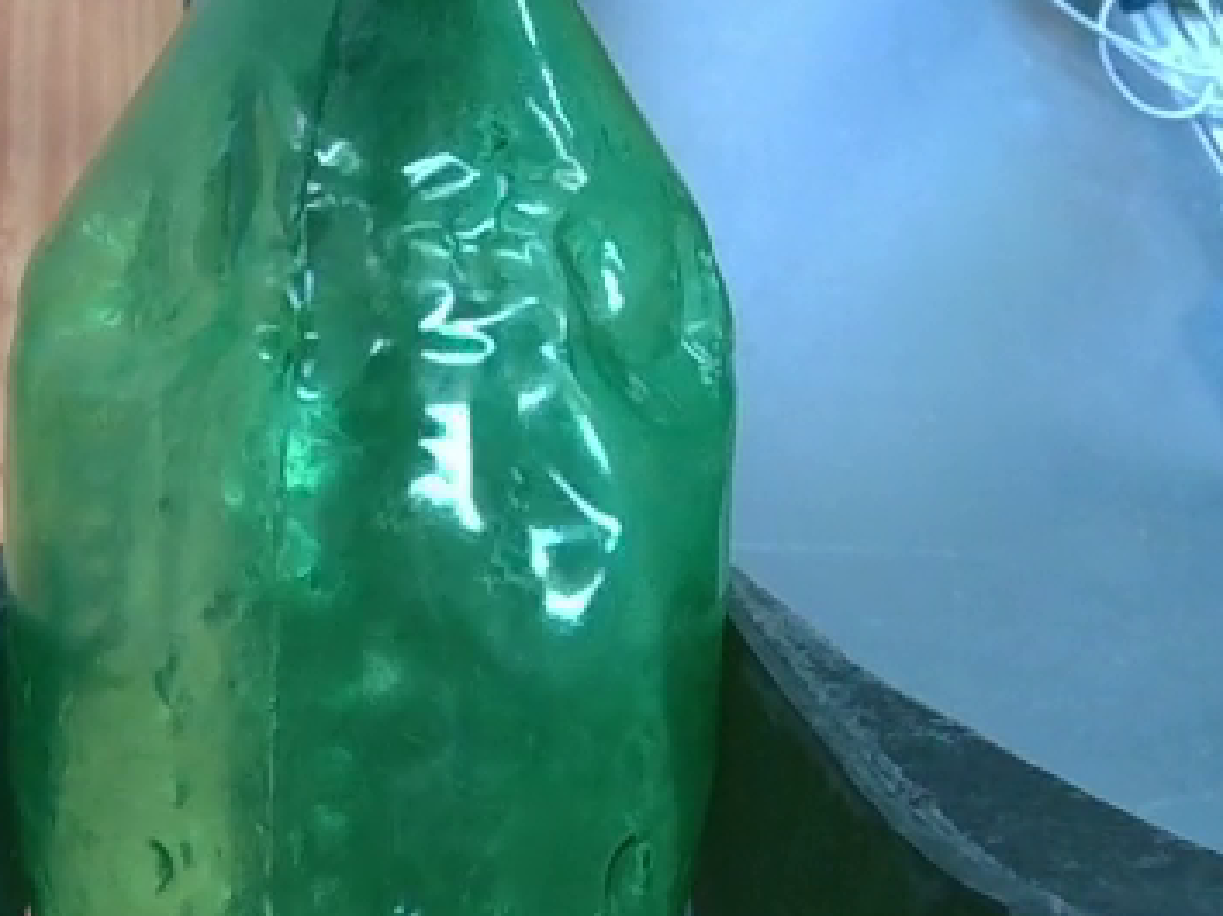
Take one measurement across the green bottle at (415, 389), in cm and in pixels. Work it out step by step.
Real size: about 5.4 cm
Opposite edges: (10, 382), (729, 396)
Size in pixels = sqrt((729 - 10)^2 + (396 - 382)^2) = 719 px
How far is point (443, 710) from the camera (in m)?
0.100
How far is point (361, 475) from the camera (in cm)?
9.8
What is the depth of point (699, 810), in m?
0.116
